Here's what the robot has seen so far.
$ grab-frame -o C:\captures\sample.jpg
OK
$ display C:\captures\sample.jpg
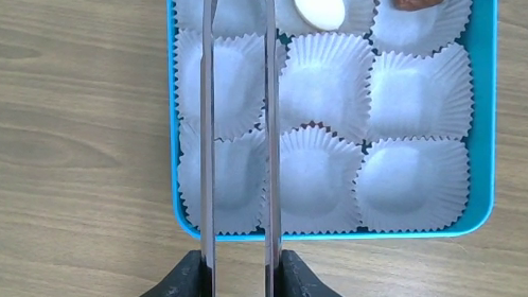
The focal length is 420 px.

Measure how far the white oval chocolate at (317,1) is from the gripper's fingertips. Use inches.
7.5 in.
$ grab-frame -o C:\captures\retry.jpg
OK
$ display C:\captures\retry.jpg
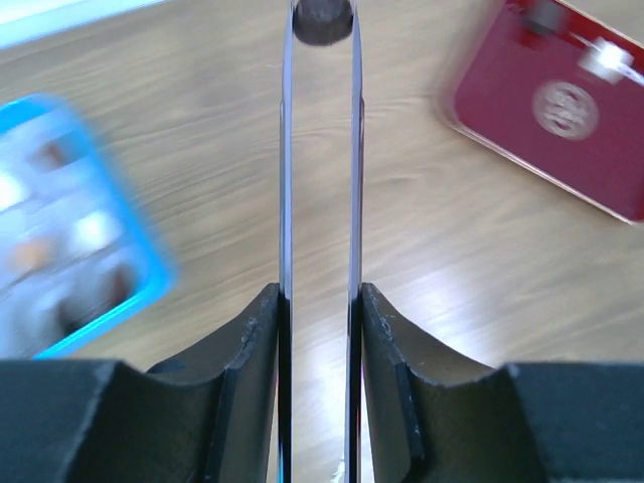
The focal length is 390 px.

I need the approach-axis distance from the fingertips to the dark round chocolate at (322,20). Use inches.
It's 3.4 in.
